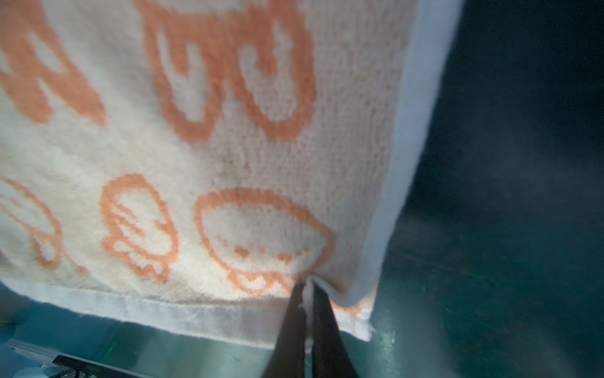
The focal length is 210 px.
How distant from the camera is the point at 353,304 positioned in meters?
0.085

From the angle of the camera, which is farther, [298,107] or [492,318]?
[492,318]

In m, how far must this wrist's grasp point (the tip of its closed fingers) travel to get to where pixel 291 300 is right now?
0.015

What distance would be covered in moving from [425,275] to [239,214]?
7.1cm

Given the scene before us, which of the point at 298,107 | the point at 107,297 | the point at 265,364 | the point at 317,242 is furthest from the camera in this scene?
the point at 265,364

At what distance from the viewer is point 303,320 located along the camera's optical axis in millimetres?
73

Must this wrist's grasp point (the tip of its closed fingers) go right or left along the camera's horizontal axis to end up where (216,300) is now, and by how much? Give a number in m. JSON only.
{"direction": "left", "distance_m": 0.042}

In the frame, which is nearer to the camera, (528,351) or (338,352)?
(338,352)

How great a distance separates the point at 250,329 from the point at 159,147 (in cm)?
9.8

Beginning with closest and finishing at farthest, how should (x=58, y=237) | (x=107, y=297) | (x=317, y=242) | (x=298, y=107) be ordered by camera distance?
1. (x=298, y=107)
2. (x=317, y=242)
3. (x=58, y=237)
4. (x=107, y=297)

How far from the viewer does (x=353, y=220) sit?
0.066 m

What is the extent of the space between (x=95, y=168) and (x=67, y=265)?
0.088 metres

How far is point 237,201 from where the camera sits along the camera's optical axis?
69 millimetres

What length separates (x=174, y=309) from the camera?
11.8 centimetres

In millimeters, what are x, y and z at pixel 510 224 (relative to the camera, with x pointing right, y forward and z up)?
(60, 61, -13)

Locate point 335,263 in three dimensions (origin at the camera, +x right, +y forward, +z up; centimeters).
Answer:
(1.2, 7.6, -2.9)

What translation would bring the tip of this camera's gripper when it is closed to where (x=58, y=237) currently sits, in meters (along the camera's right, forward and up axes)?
(-0.118, 0.009, 0.023)

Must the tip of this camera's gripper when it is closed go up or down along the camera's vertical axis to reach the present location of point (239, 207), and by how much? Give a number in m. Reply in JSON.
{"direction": "up", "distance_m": 0.041}

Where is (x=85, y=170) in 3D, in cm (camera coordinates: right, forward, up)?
(-7.6, 7.4, 0.3)

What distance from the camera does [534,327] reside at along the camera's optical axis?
0.082m

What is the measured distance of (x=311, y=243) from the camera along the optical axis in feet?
0.240

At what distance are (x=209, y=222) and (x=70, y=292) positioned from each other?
14.2cm

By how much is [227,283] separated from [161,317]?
0.068 metres

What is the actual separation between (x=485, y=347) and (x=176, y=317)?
0.157 m

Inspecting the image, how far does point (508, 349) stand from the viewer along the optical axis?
0.093m

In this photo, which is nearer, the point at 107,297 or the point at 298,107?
the point at 298,107

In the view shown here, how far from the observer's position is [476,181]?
5.6 cm
